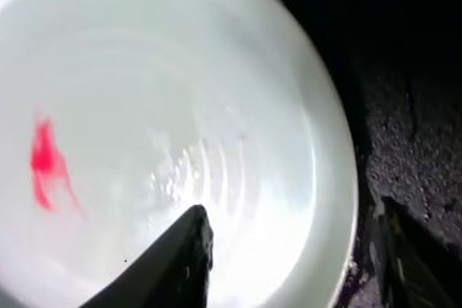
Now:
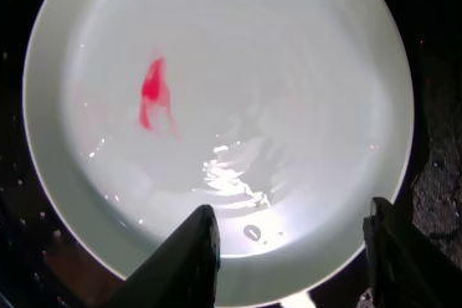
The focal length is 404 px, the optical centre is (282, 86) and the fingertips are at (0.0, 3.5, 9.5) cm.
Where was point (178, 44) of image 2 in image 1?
[65, 100]
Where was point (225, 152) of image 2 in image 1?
[144, 224]
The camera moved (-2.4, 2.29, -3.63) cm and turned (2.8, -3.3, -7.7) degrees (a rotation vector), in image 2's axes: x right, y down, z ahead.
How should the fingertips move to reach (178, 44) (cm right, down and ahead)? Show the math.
Match in image 1: (65, 100)
Lens distortion: small
With the camera's turn undone = (65, 100) rotated by (-2.8, 3.3, 7.7) degrees = (93, 92)
Parallax in x = 93 - 178 = -85 px
Pixels from centre = 93 - 282 = -189 px
Depth = (focal length · move right - pixels from centre · move ahead) / parallax = (404 · (-2.4) - (-189) · (-3.63)) / (-85) = (-969.6 - 686.07) / (-85) = -1655.67 / (-85) = 19.5 cm
Right of the camera = (x - centre x) · depth / focal length = (178 - 282) · 19.5 / 404 = -5.0 cm
Down from the camera = (y - centre y) · depth / focal length = (44 - 86) · 19.5 / 404 = -2.0 cm
From the fingertips = (right, down, depth) - fingertips = (-5.0, -2.0, 19.5) - (0.0, 3.5, 9.5) = (-5.0, -5.5, 10.0) cm
Would the fingertips close on that exact spot? no
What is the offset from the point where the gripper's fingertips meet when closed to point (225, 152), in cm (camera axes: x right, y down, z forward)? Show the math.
Match in image 1: (144, 224)
Lens distortion: small
With the camera's turn undone = (144, 224) rotated by (-2.8, 3.3, 7.7) degrees = (149, 225)
Parallax in x = 149 - 225 = -76 px
Pixels from centre = 149 - 282 = -133 px
Depth = (focal length · move right - pixels from centre · move ahead) / parallax = (404 · (-2.4) - (-133) · (-3.63)) / (-76) = (-969.6 - 482.79) / (-76) = -1452.39 / (-76) = 19.1 cm
Right of the camera = (x - centre x) · depth / focal length = (225 - 282) · 19.1 / 404 = -2.7 cm
Down from the camera = (y - centre y) · depth / focal length = (152 - 86) · 19.1 / 404 = 3.1 cm
From the fingertips = (right, down, depth) - fingertips = (-2.7, 3.1, 19.1) - (0.0, 3.5, 9.5) = (-2.7, -0.4, 9.6) cm
Would the fingertips close on that exact spot? no
